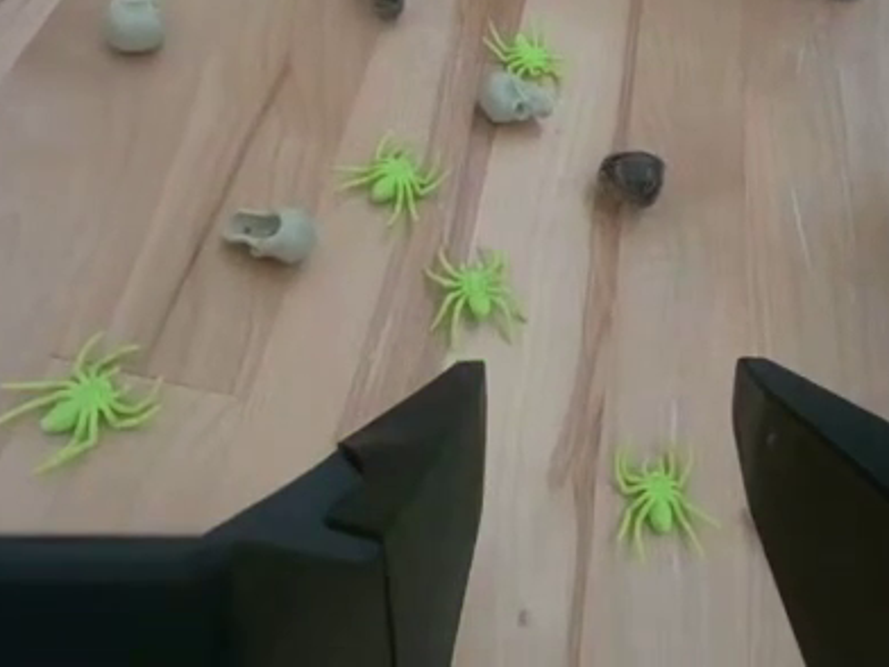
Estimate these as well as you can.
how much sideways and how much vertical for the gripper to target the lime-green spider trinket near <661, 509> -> 2.5 cm to the right; 7.9 cm down
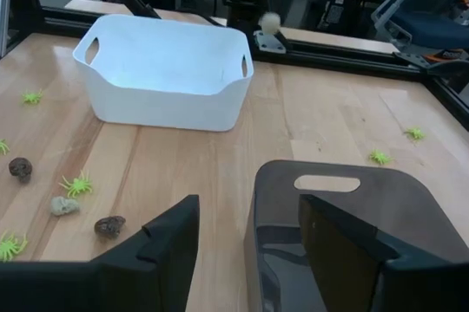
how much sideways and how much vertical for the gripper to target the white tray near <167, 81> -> 9.0 cm to the left; 1.4 cm up
